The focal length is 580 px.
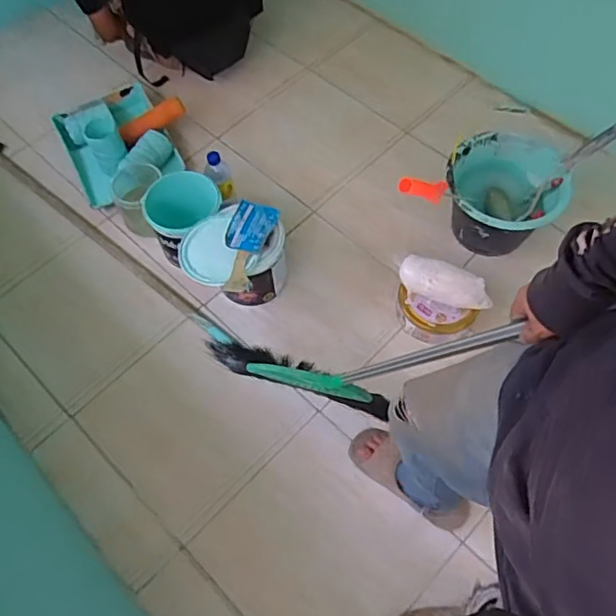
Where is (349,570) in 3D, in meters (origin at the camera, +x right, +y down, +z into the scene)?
(0.084, 0.525, 1.154)

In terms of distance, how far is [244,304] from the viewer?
142.1 centimetres

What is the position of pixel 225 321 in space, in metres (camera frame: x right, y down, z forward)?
(-0.203, 0.034, 1.418)

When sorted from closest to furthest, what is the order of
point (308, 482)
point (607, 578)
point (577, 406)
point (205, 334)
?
point (607, 578) → point (577, 406) → point (308, 482) → point (205, 334)

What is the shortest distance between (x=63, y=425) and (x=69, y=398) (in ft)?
0.218

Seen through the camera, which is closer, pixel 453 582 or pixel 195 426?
pixel 453 582

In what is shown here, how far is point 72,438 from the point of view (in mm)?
1295

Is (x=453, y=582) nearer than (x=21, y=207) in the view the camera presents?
Yes

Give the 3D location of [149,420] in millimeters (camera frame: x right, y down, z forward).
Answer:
(-361, 258, 1319)

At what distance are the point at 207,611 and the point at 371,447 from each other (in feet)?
1.485

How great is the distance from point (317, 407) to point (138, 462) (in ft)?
1.348

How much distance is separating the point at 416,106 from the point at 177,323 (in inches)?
37.28

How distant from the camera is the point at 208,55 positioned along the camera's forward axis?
1745 millimetres

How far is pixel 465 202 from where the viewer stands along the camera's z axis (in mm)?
1297

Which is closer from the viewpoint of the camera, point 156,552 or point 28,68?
point 156,552

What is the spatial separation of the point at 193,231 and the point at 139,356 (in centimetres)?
33.3

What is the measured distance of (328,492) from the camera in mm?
1222

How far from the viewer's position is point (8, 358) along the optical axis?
4.672 ft

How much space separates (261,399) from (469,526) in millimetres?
517

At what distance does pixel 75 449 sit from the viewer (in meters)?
1.281

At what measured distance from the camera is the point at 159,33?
1667 mm

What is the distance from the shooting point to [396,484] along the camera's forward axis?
1.180m

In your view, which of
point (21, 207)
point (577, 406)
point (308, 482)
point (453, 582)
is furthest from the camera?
point (21, 207)
